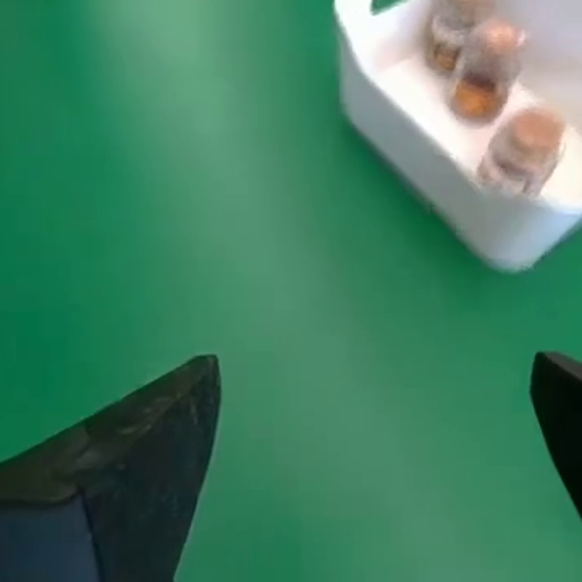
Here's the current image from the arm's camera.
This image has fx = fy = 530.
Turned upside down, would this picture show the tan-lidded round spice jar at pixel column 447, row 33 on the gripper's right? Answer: no
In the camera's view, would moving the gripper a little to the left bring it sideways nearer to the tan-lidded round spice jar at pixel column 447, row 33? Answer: no
